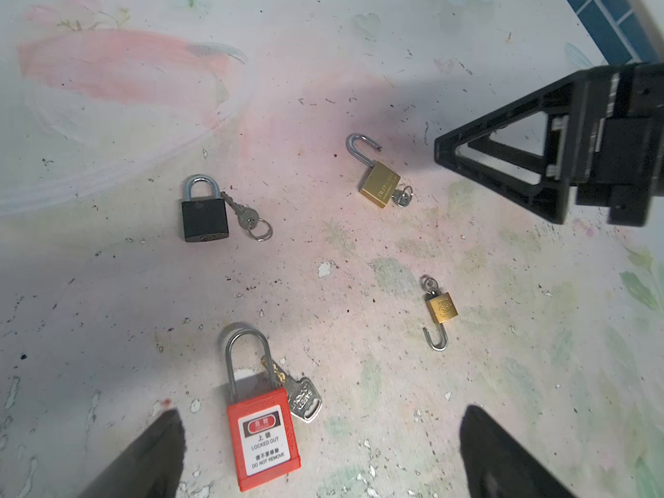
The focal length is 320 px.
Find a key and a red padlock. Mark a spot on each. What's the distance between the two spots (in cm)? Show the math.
Key: pixel (304, 398), depth ~ 23.4 cm
Red padlock: pixel (259, 416), depth ~ 20.7 cm
Gap across the image ~ 2.7 cm
Depth gap = 23.4 - 20.7 = 2.7 cm
Straight-line distance = sqrt(gap across the image**2 + depth gap**2) = sqrt(2.7**2 + 2.7**2) = 3.8 cm
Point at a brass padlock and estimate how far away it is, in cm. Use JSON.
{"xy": [378, 187], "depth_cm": 30.4}
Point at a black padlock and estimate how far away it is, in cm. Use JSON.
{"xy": [204, 211], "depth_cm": 25.0}
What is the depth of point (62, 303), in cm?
21.7
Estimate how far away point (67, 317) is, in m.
0.215
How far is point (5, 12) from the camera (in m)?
0.275
